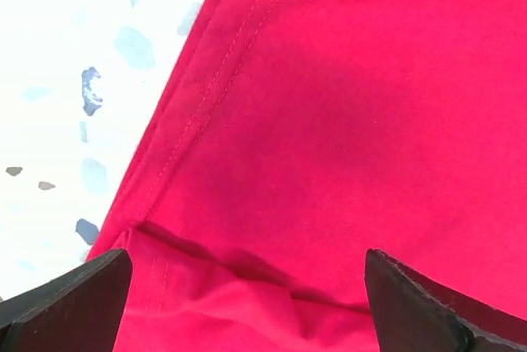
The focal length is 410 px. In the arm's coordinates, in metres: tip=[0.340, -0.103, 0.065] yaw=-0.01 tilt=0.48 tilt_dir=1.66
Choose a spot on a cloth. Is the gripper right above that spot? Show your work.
Cloth: pixel (384, 93)
Spot straight below the gripper: (255, 201)
Offset right in the image: about 0.056 m
Offset up in the image: about 0.053 m
Image right, in the arm's axes = (cos(yaw), sin(yaw)) = (cos(-0.01), sin(-0.01)) = (1.000, -0.010)
Image up, in the arm's axes = (-sin(yaw), cos(yaw)) = (0.010, 1.000)
Move = offset right * image right + offset up * image up = 0.056 * (1.000, -0.010) + 0.053 * (0.010, 1.000) = (0.057, 0.052) m
New position = tip + move = (0.340, -0.103) + (0.057, 0.052) = (0.397, -0.051) m
Length of the move = sqrt(0.057^2 + 0.052^2) = 0.077 m
Lined up (within 0.02 m)? 0.077 >= 0.02, so no
